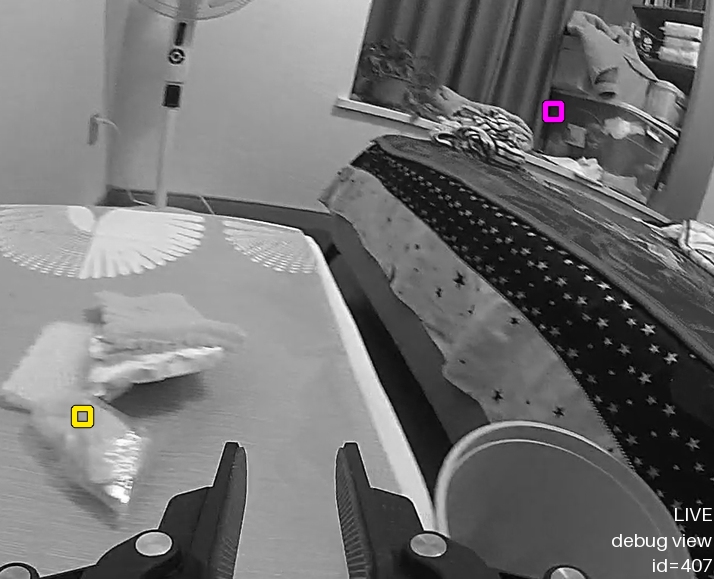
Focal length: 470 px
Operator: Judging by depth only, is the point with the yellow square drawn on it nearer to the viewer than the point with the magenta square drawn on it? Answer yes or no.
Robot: yes
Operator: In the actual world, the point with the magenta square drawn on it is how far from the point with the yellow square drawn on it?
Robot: 276.1cm
